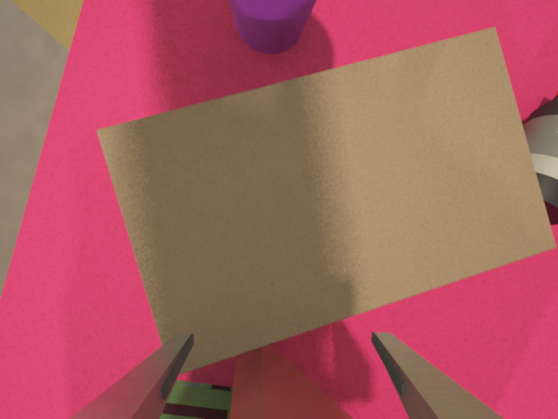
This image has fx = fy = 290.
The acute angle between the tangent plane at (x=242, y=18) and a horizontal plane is 84 deg.
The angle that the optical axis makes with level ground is 85 deg.
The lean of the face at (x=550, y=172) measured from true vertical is 60 deg.
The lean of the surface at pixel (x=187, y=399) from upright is 0 deg.
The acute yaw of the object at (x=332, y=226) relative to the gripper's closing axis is 16 deg.
